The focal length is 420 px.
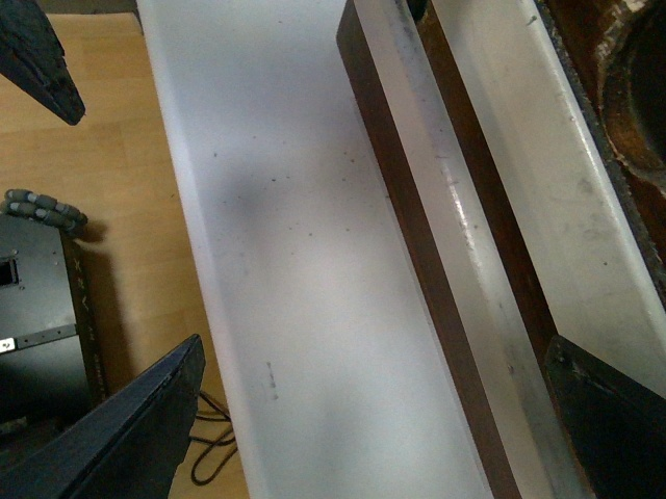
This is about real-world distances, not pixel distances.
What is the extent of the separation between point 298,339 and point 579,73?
0.185 meters

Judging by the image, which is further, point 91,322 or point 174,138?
point 91,322

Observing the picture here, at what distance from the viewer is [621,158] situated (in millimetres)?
110

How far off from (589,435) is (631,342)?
2.8 centimetres

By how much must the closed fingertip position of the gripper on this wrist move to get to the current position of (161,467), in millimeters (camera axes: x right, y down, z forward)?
(-41, 19, -20)

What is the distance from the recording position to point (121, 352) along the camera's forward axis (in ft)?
2.892

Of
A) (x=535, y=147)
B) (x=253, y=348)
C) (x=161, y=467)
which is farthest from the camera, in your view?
(x=253, y=348)

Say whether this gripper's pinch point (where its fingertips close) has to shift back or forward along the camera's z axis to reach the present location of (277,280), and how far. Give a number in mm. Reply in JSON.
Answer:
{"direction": "forward", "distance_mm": 147}

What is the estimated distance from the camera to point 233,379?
22.9 centimetres

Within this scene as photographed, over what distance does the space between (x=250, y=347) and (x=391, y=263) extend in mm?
103

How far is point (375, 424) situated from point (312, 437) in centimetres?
3.7

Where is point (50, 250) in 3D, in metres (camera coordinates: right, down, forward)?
(-0.528, -0.008, 0.766)

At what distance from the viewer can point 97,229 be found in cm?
92.6

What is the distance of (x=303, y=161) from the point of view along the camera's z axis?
271 millimetres

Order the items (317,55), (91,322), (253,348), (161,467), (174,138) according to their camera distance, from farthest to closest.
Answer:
(91,322) > (317,55) > (174,138) > (253,348) > (161,467)

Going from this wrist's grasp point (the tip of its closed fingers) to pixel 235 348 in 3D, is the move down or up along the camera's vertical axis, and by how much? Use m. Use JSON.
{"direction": "down", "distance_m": 0.030}

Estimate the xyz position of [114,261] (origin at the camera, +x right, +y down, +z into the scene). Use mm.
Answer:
(-489, 16, 921)

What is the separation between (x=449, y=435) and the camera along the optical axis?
248mm

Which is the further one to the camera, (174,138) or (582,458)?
(174,138)

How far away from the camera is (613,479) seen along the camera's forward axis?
0.262 feet

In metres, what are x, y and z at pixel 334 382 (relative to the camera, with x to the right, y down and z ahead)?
(0.001, 0.074, 0.240)

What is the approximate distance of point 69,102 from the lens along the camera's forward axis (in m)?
0.128

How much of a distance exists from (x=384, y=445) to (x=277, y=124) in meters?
0.211

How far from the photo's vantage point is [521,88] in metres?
0.111

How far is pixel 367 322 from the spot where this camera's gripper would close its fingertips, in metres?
0.156

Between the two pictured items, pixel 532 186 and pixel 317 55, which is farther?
pixel 317 55

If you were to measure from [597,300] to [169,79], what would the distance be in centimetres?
26.6
